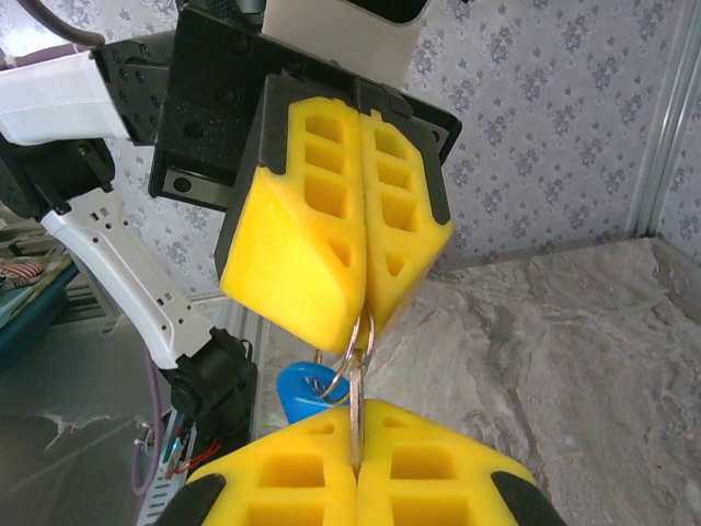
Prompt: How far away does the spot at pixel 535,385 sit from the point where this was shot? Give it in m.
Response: 0.551

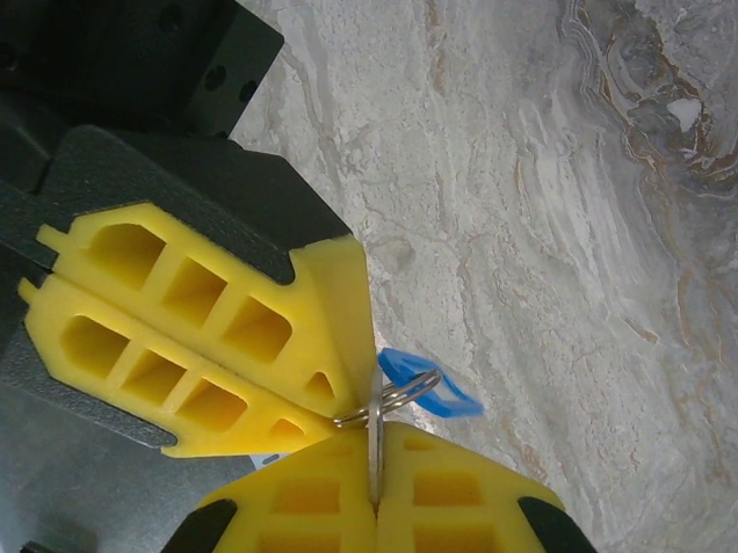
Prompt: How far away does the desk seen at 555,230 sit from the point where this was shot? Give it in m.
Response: 0.323

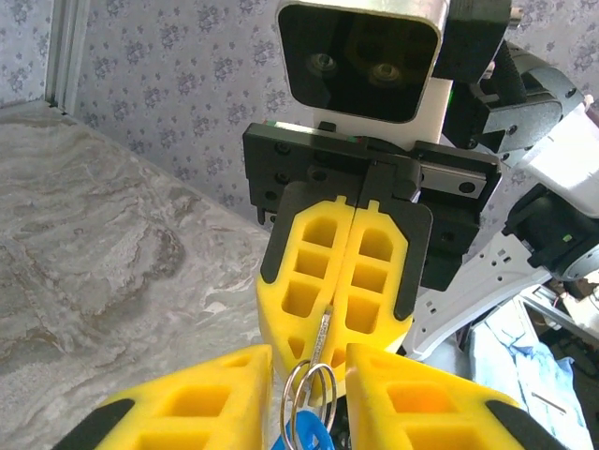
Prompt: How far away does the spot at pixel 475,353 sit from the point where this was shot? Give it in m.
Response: 0.779

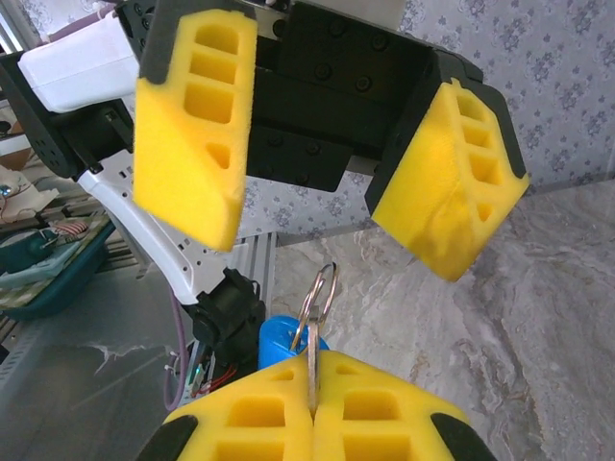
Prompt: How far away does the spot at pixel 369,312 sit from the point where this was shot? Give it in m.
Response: 0.585

